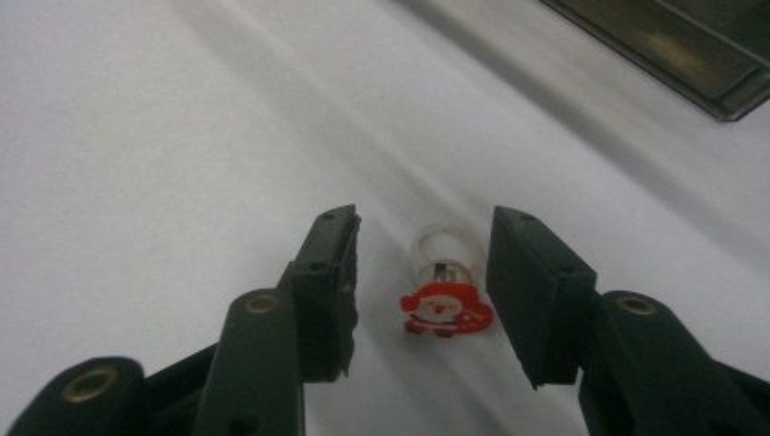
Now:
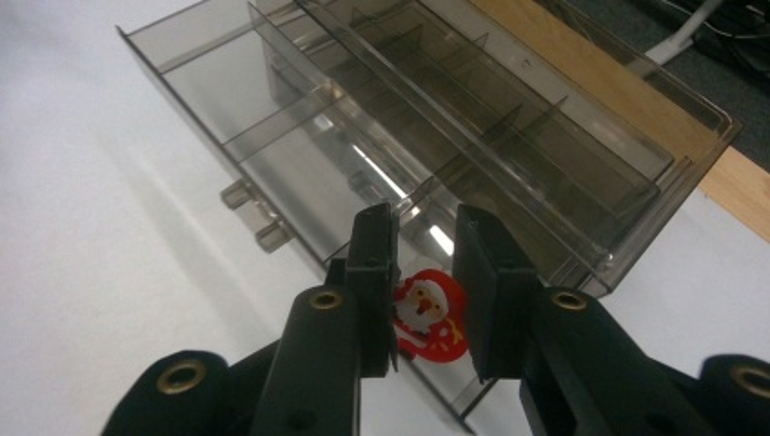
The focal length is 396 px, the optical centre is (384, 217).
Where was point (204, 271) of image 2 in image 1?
[247, 56]
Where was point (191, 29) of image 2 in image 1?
out of view
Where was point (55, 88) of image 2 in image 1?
out of view
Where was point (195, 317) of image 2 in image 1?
[240, 113]
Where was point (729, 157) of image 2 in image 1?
out of view
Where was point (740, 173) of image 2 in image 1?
out of view
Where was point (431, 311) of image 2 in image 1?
moved
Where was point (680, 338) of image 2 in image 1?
out of view
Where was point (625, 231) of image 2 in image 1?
out of view
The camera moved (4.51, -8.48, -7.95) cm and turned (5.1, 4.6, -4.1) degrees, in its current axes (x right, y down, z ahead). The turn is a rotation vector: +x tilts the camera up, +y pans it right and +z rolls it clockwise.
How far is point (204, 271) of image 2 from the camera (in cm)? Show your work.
In image 1: (247, 56)
Lens distortion: small
With the camera's turn undone = (247, 56) rotated by (-5.1, -4.6, 4.1) degrees = (226, 81)
Disparity in y = 81 - 271 = -190 px
Pixels from centre = 81 - 217 = -136 px
Depth = (focal length · move down - pixels from centre · move ahead) / disparity = (396 · (-8.48) - (-136) · (-7.95)) / (-190) = (-3358.08 - 1081.2) / (-190) = -4439.28 / (-190) = 23.4 cm
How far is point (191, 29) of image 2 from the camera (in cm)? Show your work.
In image 1: out of view, so can't triangulate
Depth by eye ≈ 20.1 cm
